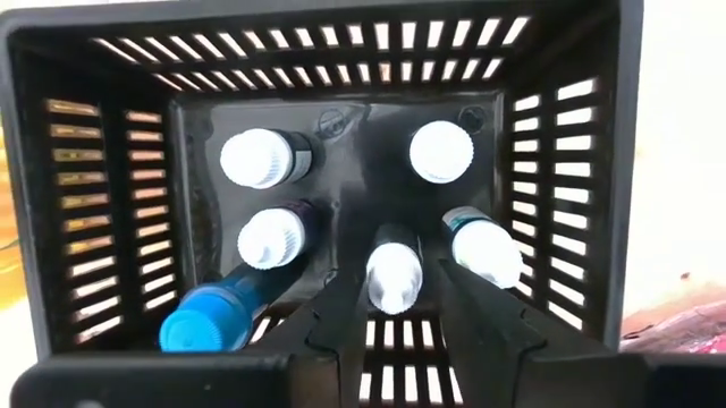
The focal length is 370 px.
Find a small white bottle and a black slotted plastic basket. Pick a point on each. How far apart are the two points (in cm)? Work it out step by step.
Small white bottle: pixel (266, 158), depth ≈ 11.0 cm
Black slotted plastic basket: pixel (119, 73), depth ≈ 12.7 cm
Offset in the image plane ≈ 6.4 cm
Depth offset = 12.7 - 11.0 = 1.7 cm
Total distance = sqrt(offset in the image plane^2 + depth offset^2) = sqrt(6.4^2 + 1.7^2) = 6.6 cm
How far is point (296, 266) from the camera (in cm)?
14.4
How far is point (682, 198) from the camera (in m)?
0.14
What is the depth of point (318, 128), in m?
0.15
